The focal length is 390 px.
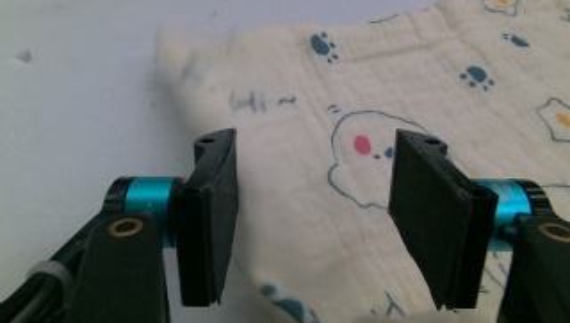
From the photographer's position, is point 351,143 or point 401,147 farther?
point 351,143

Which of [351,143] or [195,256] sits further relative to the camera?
[351,143]

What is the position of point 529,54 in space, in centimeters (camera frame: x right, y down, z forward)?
(13.6, -5.9, 21.3)

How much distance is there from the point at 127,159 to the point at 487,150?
15.0cm

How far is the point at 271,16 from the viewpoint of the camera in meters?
0.195

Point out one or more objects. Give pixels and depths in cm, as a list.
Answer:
- cloth (455, 79): 19.2 cm

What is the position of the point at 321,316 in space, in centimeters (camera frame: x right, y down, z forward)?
(1.1, 4.8, 12.2)

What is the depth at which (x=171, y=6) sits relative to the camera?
0.188m

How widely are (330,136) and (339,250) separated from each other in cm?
4.8

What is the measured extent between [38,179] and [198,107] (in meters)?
0.063

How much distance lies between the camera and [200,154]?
94 millimetres

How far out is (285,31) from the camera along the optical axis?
0.628 feet

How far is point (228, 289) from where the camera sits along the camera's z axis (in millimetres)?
124

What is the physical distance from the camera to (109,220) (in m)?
0.069

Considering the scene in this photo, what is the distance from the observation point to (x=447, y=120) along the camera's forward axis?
17.7cm

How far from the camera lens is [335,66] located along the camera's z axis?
183mm

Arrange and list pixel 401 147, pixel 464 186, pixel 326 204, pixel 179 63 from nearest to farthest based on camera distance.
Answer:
pixel 464 186 → pixel 401 147 → pixel 326 204 → pixel 179 63

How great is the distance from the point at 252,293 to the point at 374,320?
40 mm
